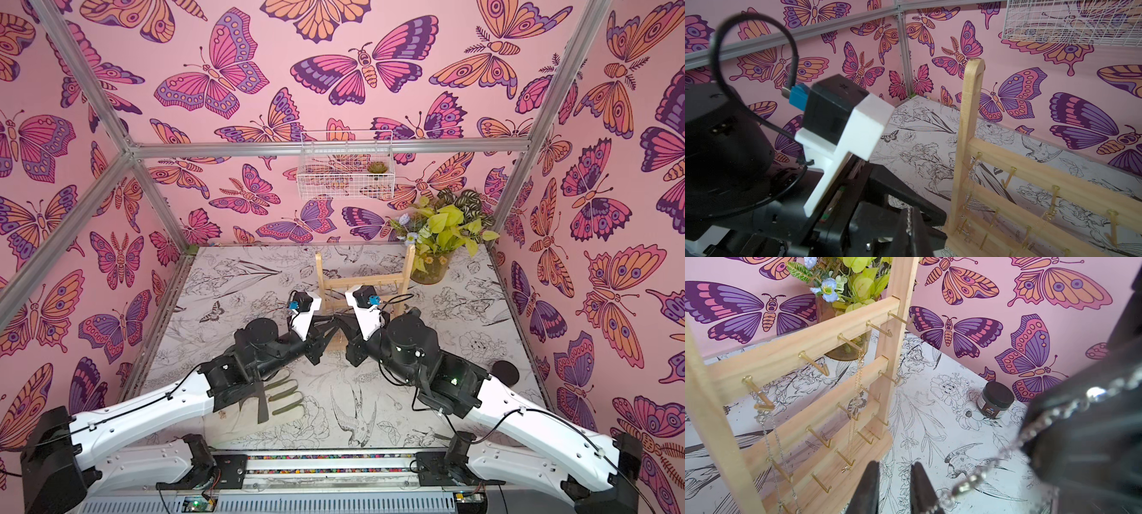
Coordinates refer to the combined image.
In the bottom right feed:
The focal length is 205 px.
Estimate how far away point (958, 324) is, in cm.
67.8
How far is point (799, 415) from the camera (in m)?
0.21
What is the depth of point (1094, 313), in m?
0.46
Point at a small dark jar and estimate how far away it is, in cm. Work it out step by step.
Position in the image: (996, 399)
Edge pixels: (981, 413), (1006, 386)
Size in pixels = √((1006 - 981)² + (413 - 386)²) = 37 px
Real size ≈ 9.1 cm
Distance from the camera = focal length × real size / size in pixels = 205 × 9.1 / 37 = 50.4 cm
